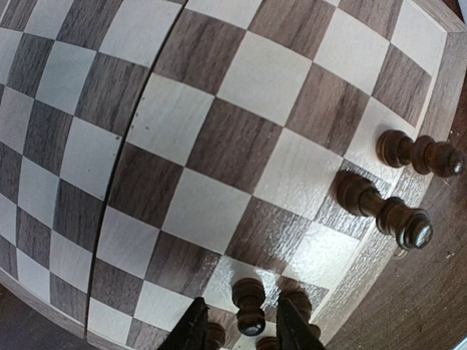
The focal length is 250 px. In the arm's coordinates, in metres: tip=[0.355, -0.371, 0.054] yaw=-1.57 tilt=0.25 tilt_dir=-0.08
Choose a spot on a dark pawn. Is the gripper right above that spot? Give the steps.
Dark pawn: at (438, 158)
Going straight down, the gripper lands at: (242, 309)
Gap right in the image: about 0.064 m
Gap up in the image: about 0.065 m
Image right, in the arm's axes = (cos(yaw), sin(yaw)) = (cos(-1.57), sin(-1.57)) = (0.001, -1.000)
Image up, in the arm's axes = (-sin(yaw), cos(yaw)) = (1.000, 0.001)
Move = gap right * image right + gap up * image up = 0.064 * (0.001, -1.000) + 0.065 * (1.000, 0.001) = (0.065, -0.064) m
New position = tip + move = (0.355, -0.371) + (0.065, -0.064) = (0.420, -0.435) m
Length of the move = sqrt(0.065^2 + (-0.064)^2) = 0.091 m
Lined up (within 0.02 m)? 0.091 >= 0.02, so no
